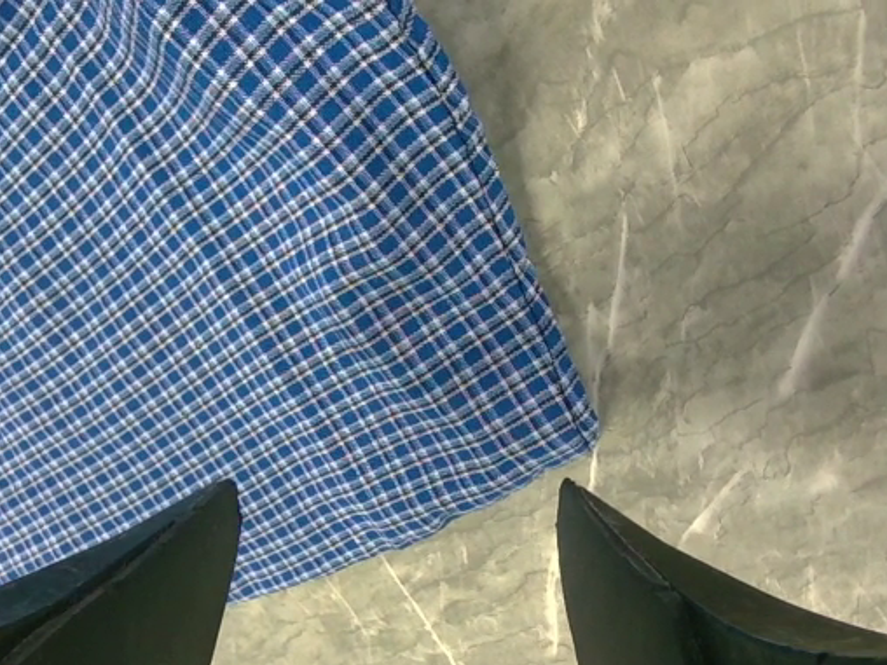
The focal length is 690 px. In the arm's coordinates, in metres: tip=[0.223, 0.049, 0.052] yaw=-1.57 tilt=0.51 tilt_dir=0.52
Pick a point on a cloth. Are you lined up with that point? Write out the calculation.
Cloth: at (173, 248)
Where the gripper would land: (442, 423)
Error right in the picture ≈ -0.077 m
Error up in the picture ≈ 0.042 m
Picture right, in the arm's axes = (cos(yaw), sin(yaw)) = (cos(-1.57), sin(-1.57)) = (0.001, -1.000)
Picture up, in the arm's axes = (-sin(yaw), cos(yaw)) = (1.000, 0.001)
Move = error right * picture right + error up * picture up = -0.077 * (0.001, -1.000) + 0.042 * (1.000, 0.001) = (0.042, 0.077) m
Goal = tip + move = (0.223, 0.049) + (0.042, 0.077) = (0.265, 0.126) m
Length of the move = sqrt(0.042^2 + 0.077^2) = 0.088 m
Lined up (within 0.02 m)? 0.088 >= 0.02, so no
